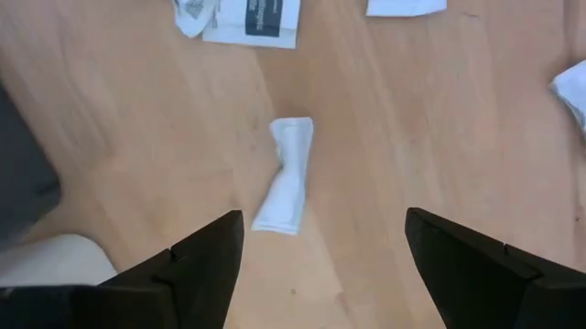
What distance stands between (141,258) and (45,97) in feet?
0.411

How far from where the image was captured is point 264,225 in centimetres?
21.4

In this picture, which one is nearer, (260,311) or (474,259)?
(474,259)

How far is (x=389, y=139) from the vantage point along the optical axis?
7.82 inches

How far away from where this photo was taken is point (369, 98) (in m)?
0.189

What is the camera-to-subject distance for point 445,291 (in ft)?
0.271

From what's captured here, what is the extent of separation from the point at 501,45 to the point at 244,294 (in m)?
0.250

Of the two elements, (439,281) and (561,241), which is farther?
(561,241)

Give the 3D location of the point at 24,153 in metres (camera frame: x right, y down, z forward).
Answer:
(-0.163, -0.008, 0.176)

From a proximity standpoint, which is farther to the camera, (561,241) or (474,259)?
(561,241)

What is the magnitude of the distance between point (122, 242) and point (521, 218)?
30.0 cm

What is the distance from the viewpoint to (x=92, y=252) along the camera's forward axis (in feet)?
0.670

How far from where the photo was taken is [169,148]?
0.639 feet

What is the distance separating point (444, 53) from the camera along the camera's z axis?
18.1 centimetres

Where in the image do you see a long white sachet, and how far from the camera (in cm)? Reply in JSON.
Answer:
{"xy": [286, 174], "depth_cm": 20.2}

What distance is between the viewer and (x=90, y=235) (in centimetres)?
21.3

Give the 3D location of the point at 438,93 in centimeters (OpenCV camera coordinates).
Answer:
(9.2, -4.7, 18.9)

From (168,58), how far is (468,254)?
180mm
